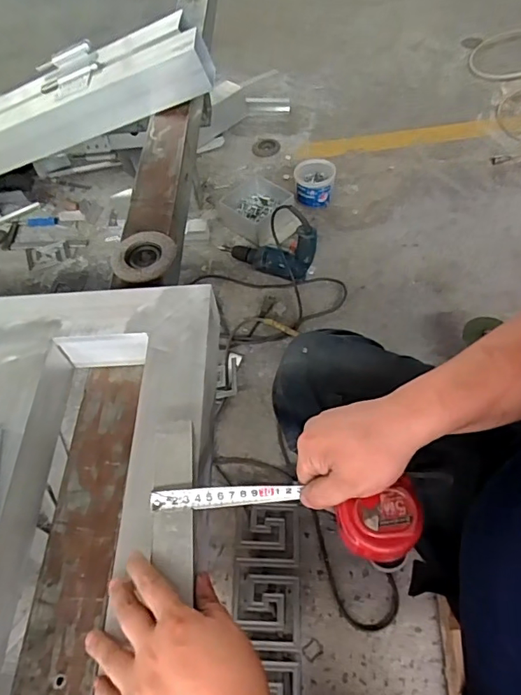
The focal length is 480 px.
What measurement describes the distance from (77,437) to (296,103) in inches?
63.87

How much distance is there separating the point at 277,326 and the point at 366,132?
3.042ft

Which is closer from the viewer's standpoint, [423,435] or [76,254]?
[423,435]

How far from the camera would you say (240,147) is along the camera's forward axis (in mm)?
1652

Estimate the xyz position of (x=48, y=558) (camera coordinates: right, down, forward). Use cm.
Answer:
(-22.2, 22.0, 50.1)

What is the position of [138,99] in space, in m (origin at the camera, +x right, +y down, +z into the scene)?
(-0.232, -0.471, 0.914)

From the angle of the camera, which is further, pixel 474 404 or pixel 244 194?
pixel 244 194

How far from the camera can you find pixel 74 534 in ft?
1.68

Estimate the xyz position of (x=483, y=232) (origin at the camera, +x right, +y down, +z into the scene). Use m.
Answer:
(0.630, -0.325, 1.358)

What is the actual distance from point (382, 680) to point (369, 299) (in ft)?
2.65

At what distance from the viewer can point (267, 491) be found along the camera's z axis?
1.368 feet

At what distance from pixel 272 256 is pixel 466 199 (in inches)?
26.77

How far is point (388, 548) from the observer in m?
0.37

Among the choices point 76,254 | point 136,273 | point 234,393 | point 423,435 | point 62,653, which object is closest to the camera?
point 423,435

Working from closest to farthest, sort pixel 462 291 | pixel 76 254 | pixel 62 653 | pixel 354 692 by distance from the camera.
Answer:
1. pixel 62 653
2. pixel 354 692
3. pixel 462 291
4. pixel 76 254

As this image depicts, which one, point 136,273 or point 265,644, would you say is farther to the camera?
point 265,644

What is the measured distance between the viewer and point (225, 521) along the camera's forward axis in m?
0.92

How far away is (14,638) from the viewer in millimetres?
830

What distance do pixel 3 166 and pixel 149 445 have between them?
892 mm

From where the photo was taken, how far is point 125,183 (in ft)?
4.98

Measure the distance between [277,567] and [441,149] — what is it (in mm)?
1399

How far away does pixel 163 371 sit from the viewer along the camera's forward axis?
51.7 cm

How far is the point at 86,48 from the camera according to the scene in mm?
989
